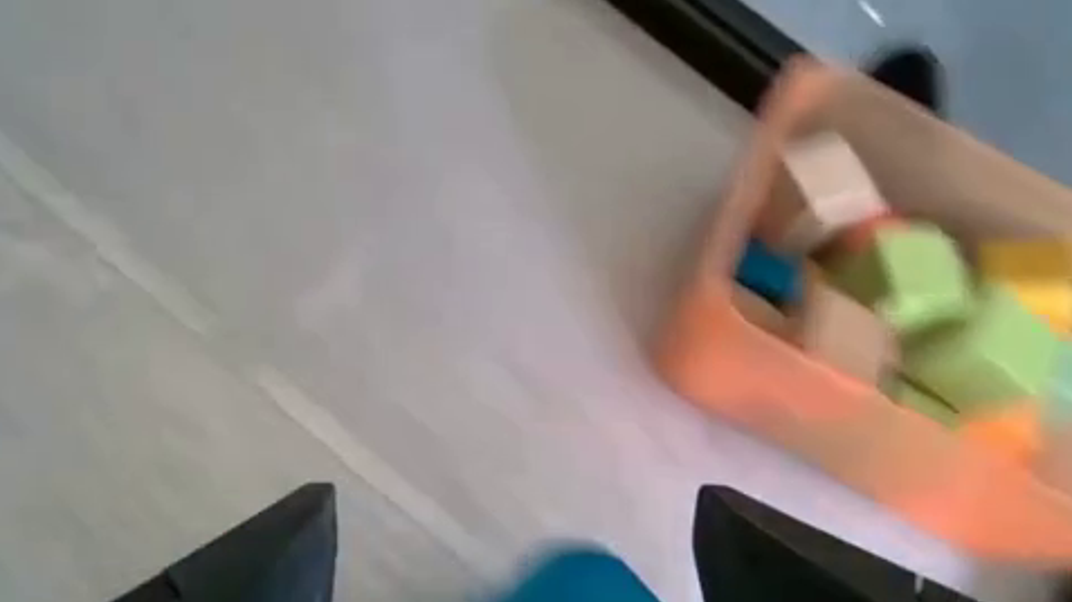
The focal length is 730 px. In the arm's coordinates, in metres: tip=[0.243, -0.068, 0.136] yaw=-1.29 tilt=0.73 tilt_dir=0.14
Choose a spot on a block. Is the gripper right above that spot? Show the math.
Block: pixel (983, 362)
Spot straight below the gripper: (429, 598)
Gap right in the image ≈ 0.190 m
Gap up in the image ≈ 0.076 m
Image right, in the arm's axes = (cos(yaw), sin(yaw)) = (cos(-1.29), sin(-1.29)) = (0.277, -0.961)
Image up, in the arm's axes = (-sin(yaw), cos(yaw)) = (0.961, 0.277)
Move = gap right * image right + gap up * image up = 0.190 * (0.277, -0.961) + 0.076 * (0.961, 0.277) = (0.126, -0.162) m
Target = tip + move = (0.243, -0.068) + (0.126, -0.162) = (0.369, -0.230) m
Distance to move = sqrt(0.126^2 + (-0.162)^2) = 0.205 m
Lined up (within 0.02 m)? 0.205 >= 0.02, so no
